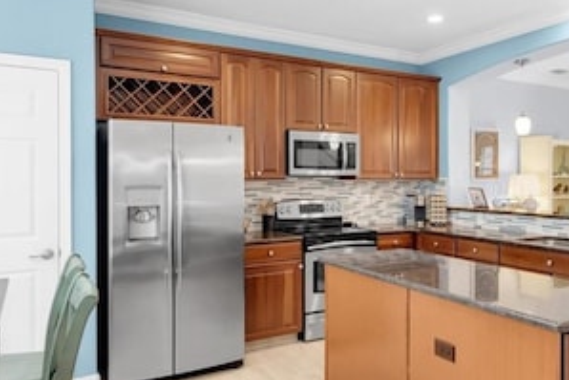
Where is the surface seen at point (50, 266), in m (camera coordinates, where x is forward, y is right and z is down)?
(3.12, -1.34, 0.44)

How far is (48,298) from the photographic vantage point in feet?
10.2

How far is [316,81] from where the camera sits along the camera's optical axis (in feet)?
14.8

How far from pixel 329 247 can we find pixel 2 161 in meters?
2.41

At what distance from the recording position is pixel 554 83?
6.39 m

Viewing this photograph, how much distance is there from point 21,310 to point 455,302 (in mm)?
2417

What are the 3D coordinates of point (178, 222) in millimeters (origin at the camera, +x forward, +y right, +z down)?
(3483, -683, 212)

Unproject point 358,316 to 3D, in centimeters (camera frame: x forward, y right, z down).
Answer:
(265, 39, 65)

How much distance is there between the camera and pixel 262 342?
13.6ft

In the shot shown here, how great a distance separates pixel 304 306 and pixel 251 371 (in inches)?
30.2

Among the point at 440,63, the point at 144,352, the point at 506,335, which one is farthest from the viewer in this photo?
the point at 440,63

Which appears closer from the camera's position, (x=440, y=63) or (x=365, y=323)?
(x=365, y=323)

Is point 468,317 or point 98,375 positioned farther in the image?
point 98,375

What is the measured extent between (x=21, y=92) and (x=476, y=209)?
12.7ft

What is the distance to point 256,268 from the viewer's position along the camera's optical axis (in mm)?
4076

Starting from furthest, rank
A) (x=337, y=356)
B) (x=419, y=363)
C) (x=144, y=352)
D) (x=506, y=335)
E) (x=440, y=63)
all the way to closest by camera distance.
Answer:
(x=440, y=63) > (x=144, y=352) > (x=337, y=356) > (x=419, y=363) > (x=506, y=335)

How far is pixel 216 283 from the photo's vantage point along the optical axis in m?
3.64

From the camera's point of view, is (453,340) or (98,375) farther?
(98,375)

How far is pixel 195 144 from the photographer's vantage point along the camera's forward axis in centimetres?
352

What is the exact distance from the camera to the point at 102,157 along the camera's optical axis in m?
3.46

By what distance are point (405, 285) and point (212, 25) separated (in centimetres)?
305

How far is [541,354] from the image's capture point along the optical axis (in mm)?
1644

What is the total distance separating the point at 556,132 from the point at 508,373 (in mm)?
5669
